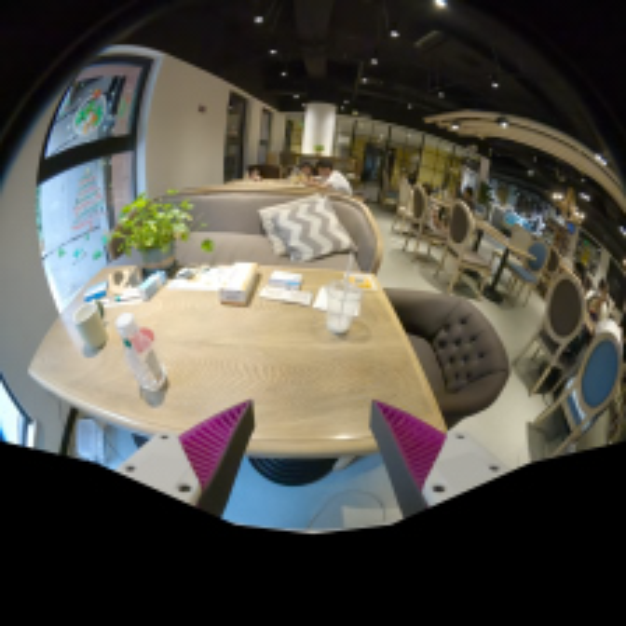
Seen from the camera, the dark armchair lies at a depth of 81 cm.
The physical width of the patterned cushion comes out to 43 cm.
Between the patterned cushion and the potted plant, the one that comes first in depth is the potted plant.
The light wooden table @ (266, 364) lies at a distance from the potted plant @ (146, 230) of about 58 cm.
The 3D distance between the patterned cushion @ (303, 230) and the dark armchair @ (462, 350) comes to 106 cm.
